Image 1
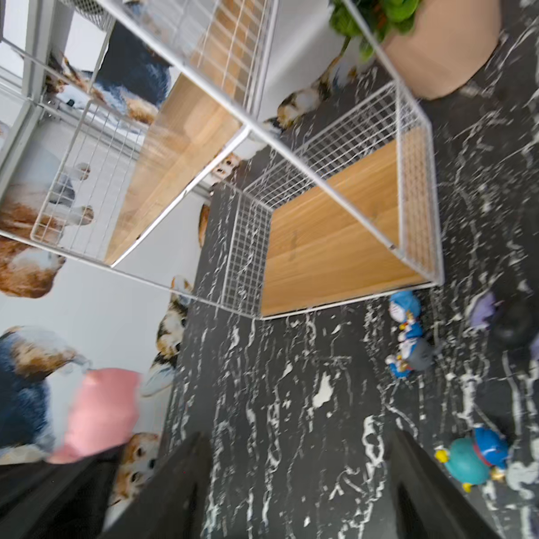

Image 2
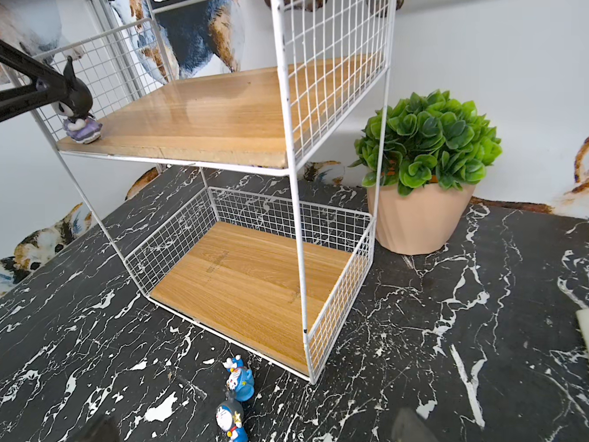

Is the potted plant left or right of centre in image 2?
right
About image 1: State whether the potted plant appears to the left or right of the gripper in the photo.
right
